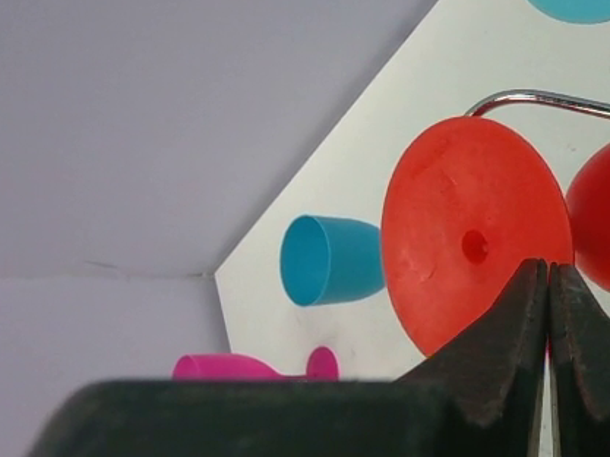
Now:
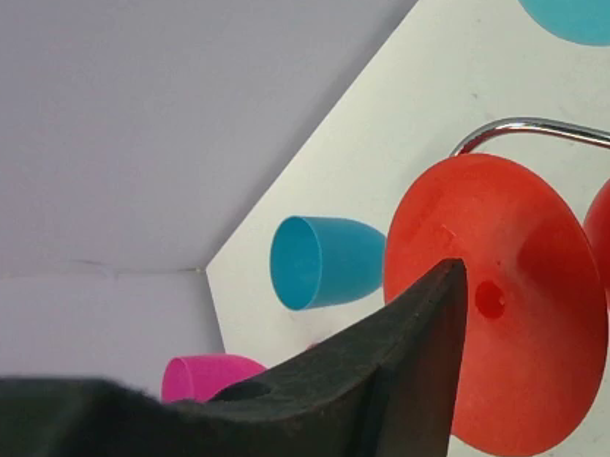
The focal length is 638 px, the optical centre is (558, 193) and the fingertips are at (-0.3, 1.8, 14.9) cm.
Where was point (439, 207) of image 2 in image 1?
[439, 160]
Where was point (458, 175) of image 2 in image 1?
[459, 132]
